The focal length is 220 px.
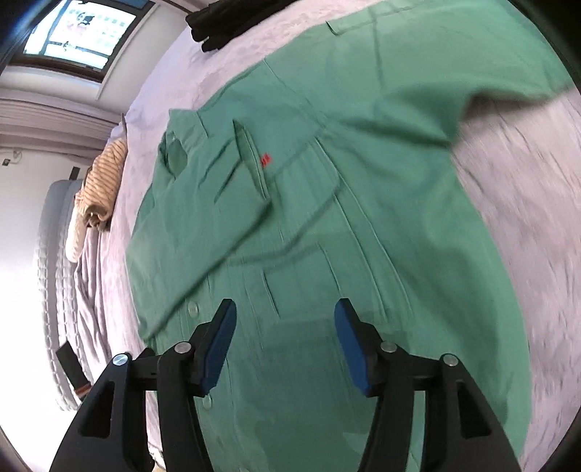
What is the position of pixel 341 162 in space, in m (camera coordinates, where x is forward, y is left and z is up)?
(0.149, -0.040, 0.060)

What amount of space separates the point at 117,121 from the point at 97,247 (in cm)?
137.1

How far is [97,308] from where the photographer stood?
68.2cm

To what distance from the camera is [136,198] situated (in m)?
0.442

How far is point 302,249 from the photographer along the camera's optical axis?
16.6cm

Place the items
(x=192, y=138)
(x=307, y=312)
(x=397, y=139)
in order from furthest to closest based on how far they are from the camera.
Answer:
(x=192, y=138) → (x=307, y=312) → (x=397, y=139)

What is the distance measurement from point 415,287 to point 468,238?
4.5cm

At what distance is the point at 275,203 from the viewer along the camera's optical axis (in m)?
0.180

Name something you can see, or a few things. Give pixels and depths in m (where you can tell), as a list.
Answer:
- window [80,32]
- grey padded headboard [54,291]
- shirt [326,224]: 0.154 m

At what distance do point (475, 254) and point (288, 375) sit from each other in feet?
0.522

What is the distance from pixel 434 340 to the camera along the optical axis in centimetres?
10.5

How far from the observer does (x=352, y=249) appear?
5.69 inches

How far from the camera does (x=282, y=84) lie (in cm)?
18.6

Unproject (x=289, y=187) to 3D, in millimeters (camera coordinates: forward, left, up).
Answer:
(174, -3, 47)

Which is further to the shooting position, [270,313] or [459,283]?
[270,313]

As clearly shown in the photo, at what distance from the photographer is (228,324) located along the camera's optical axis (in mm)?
103

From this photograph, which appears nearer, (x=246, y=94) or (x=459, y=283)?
(x=459, y=283)

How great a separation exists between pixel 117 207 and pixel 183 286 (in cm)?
63.8
